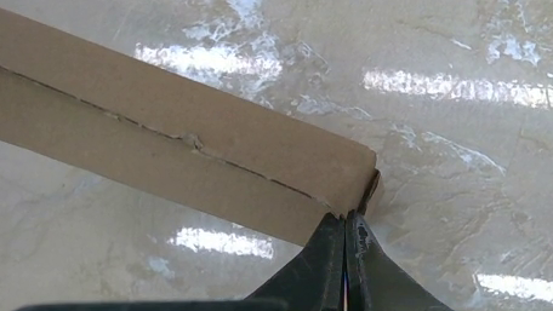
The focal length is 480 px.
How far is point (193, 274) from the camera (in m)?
0.30
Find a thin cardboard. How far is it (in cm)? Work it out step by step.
Pixel: (36, 87)
Edges: (131, 184), (172, 74)
Size in pixels = sqrt((172 - 131)^2 + (184 - 74)^2) = 117 px
Real size: about 4.2 cm
Depth = focal length * real size / size in pixels = 480 * 4.2 / 117 = 17.2 cm
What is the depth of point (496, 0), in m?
0.27
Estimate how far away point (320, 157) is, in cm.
15.4
